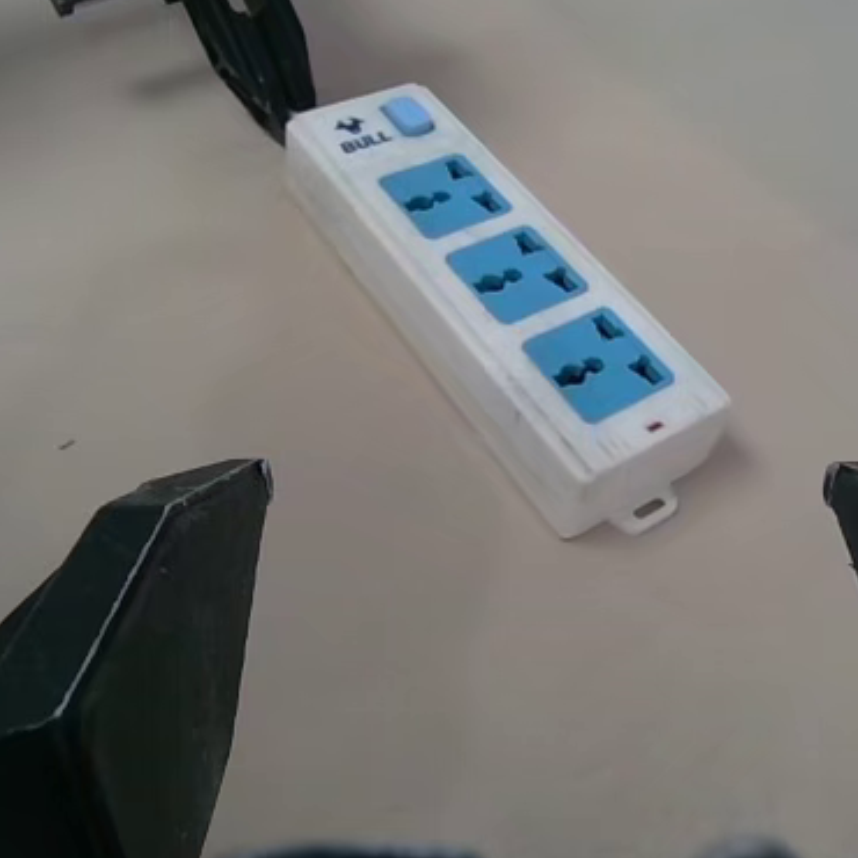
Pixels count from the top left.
Q1. Toward which side of the frame must the blue switch be moved to get to the power strip? Say left or right.
A1. right

Q2. To reach the blue switch in this image, which way should the power strip go vertically?
A2. up

Q3. With the gripper camera view in mind, would the power strip be narrower than 5.8 inches?
A3. yes

